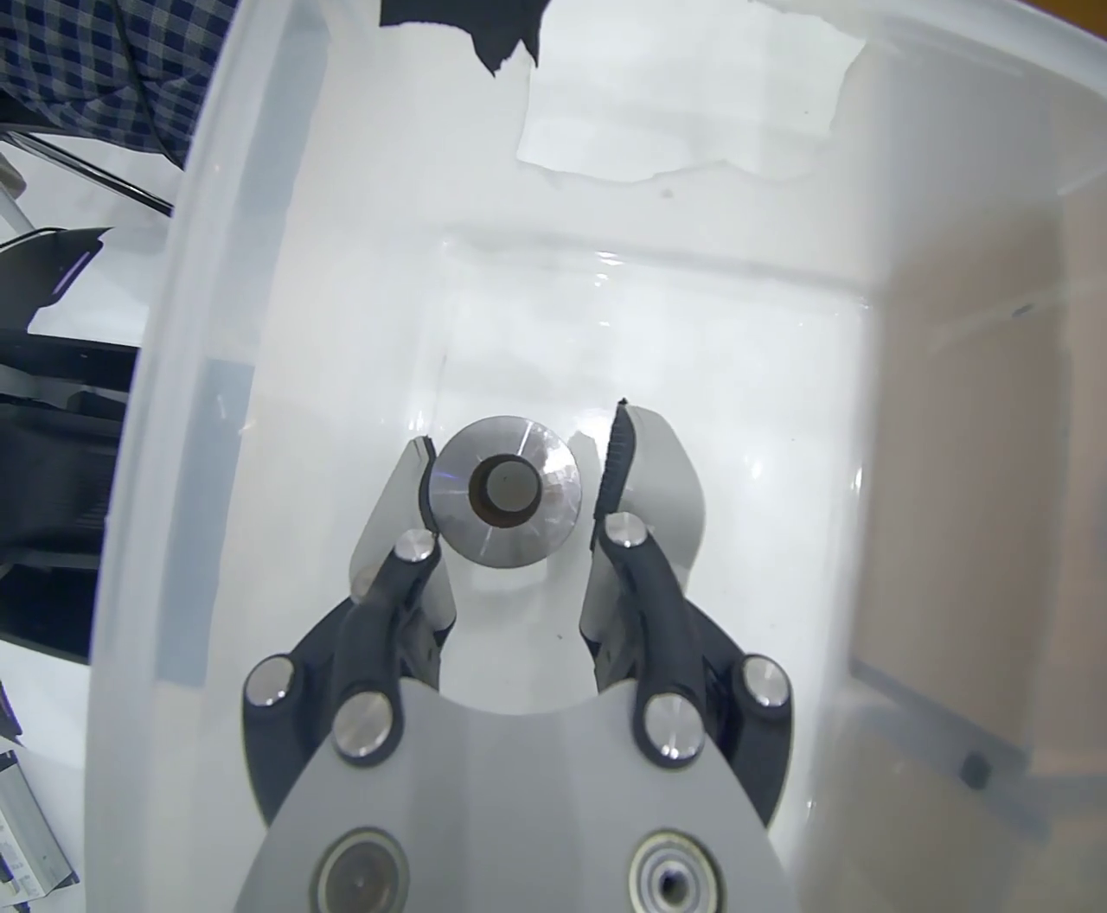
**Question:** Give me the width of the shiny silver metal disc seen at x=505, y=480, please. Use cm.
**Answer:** about 3.7 centimetres

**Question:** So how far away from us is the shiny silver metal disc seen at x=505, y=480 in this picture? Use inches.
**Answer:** about 4.0 inches

